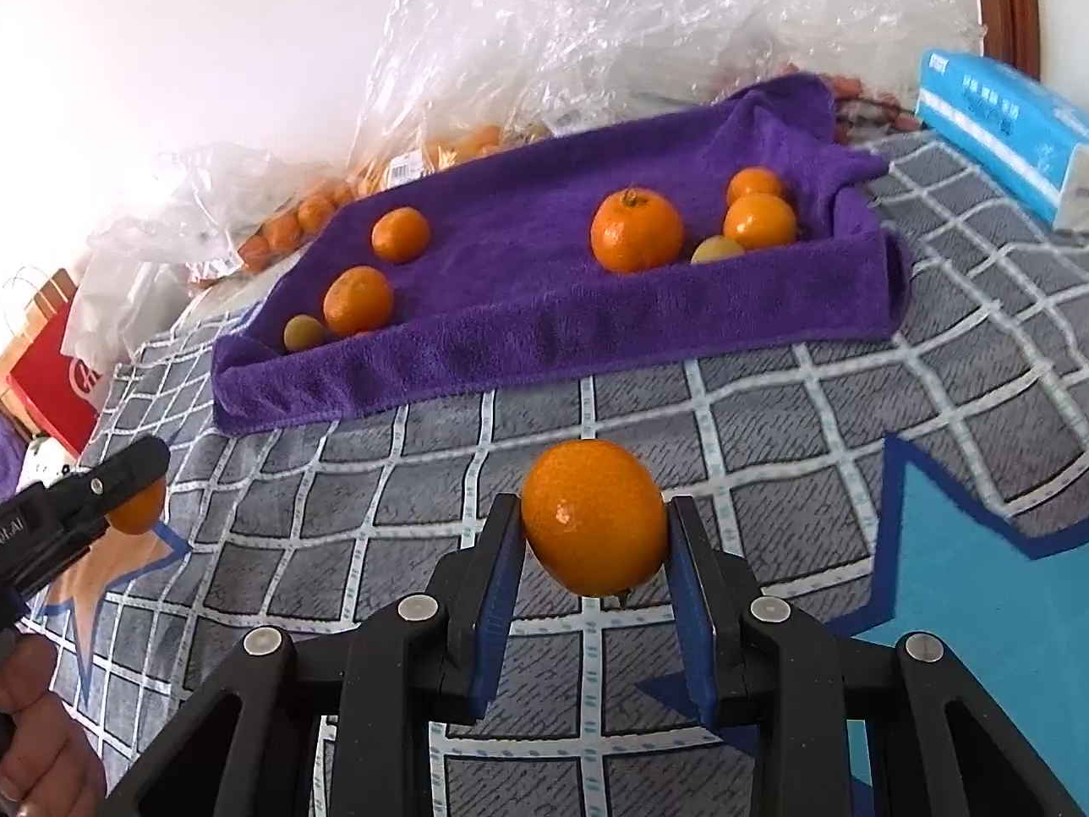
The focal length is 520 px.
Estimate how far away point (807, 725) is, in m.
0.050
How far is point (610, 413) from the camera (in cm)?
19.7
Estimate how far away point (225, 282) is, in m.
0.464
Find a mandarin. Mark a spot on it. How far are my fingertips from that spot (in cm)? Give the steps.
Where the fingertips would meet: pixel (598, 522), depth ≈ 12.9 cm
Mandarin: pixel (593, 517), depth ≈ 9.9 cm
Forward = object depth - fingertip depth = 9.9 - 12.9 = -3.0 cm
Right of the fingertips ≈ -0.1 cm
Down from the fingertips ≈ -1.0 cm
Straight-line distance = sqrt(forward^2 + right^2 + down^2) = sqrt((-3.0)^2 + (-0.1)^2 + (-1.0)^2) = 3.2 cm
